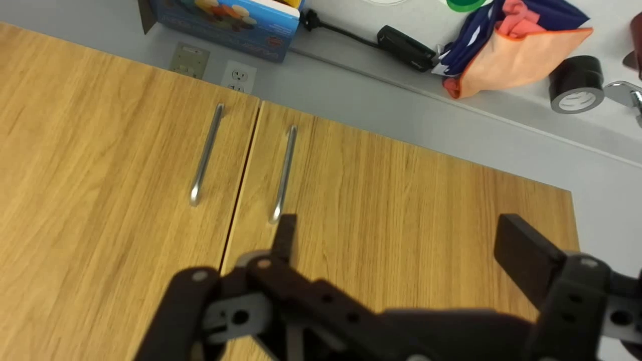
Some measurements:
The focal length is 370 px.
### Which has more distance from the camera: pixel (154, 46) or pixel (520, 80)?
Pixel (520, 80).

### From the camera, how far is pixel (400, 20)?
88.9cm.

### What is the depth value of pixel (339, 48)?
94.0cm.

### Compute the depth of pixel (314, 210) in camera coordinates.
39.3cm.

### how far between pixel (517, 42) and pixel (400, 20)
27.3cm.

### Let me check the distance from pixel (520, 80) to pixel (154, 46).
89.7cm.

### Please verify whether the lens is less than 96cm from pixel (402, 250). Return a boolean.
True

